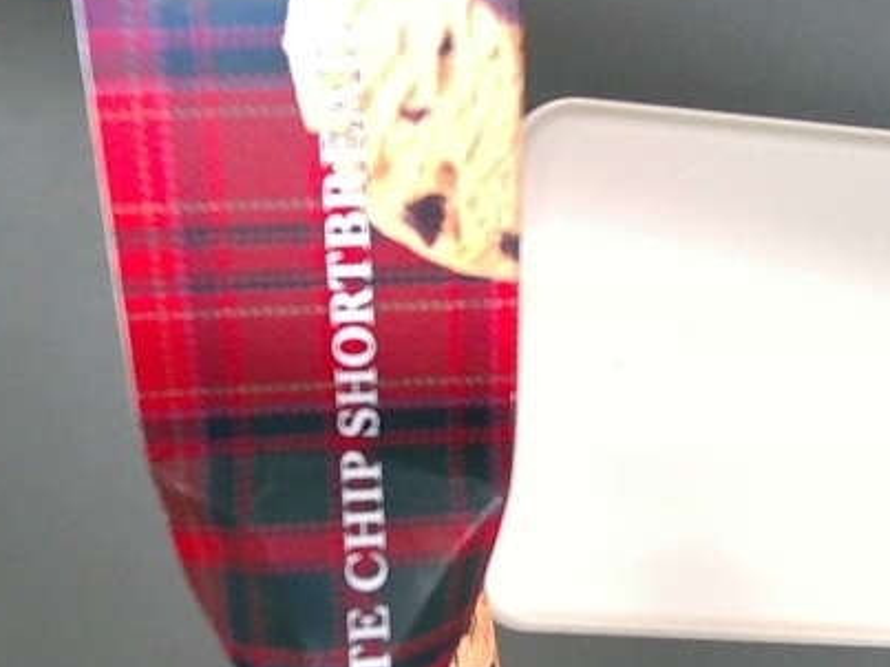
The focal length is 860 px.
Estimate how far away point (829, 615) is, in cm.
45.7
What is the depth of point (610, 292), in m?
0.43
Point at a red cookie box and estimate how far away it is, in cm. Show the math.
Location: (332, 383)
Opposite edges: (133, 396), (513, 396)
Apparent size = 513 - 133 = 380 px
Actual size ≈ 3.7 cm
Distance from the camera = focal length · actual size / apparent size = 860 · 3.7 / 380 = 8.4 cm
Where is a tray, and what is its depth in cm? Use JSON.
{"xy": [827, 383], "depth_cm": 44.8}
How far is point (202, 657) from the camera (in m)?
0.43
